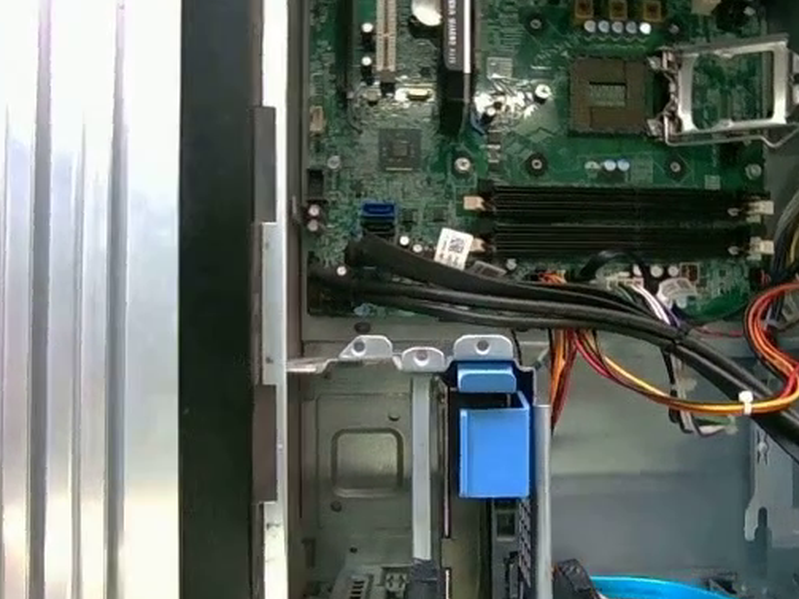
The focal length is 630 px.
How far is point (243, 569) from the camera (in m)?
0.164
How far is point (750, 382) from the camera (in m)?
0.259
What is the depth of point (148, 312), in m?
0.331
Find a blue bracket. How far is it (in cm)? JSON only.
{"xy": [496, 437], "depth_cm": 18.6}
